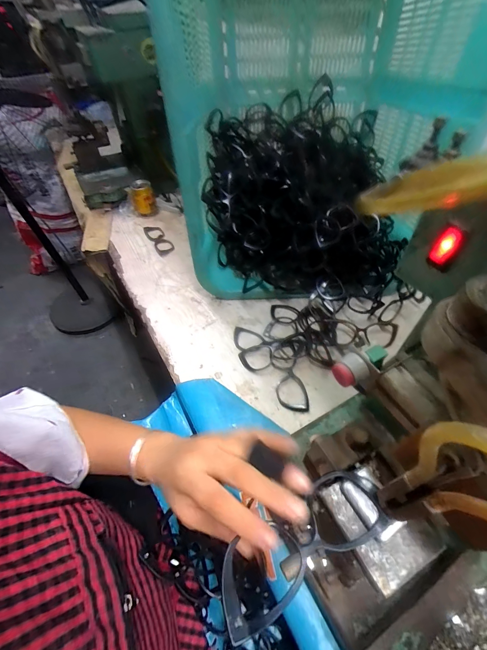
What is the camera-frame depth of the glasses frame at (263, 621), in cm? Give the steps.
Edges: (224, 616), (376, 488)
Real size across the line of sight ≈ 14.9 cm
Apparent size = √((376 - 224)² + (616 - 488)²) = 199 px
Focal length ≈ 280 px
Distance from the camera = focal length · real size / apparent size = 280 · 14.9 / 199 = 21.0 cm
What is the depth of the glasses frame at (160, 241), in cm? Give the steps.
Edges: (146, 226), (166, 256)
Real size across the line of sight ≈ 10.9 cm
Apparent size = √((166 - 146)² + (256 - 226)²) = 36 px
Distance from the camera = focal length · real size / apparent size = 280 · 10.9 / 36 = 84.8 cm
